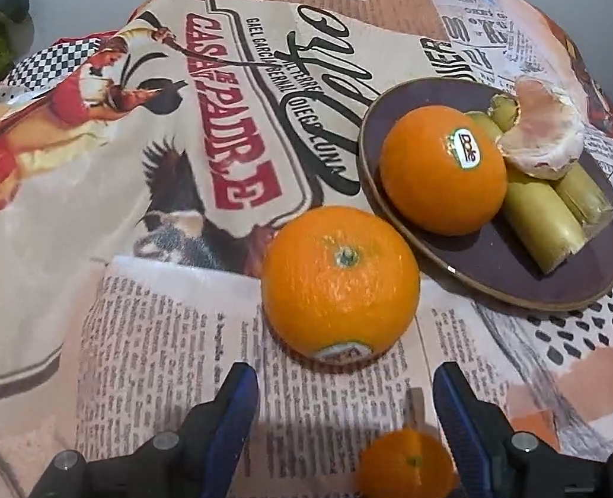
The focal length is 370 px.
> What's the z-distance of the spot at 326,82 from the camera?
26.5 cm
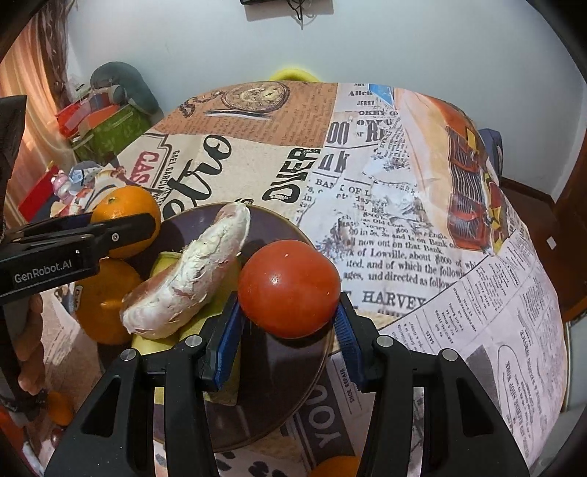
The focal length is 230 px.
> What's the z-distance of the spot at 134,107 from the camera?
100.7 cm
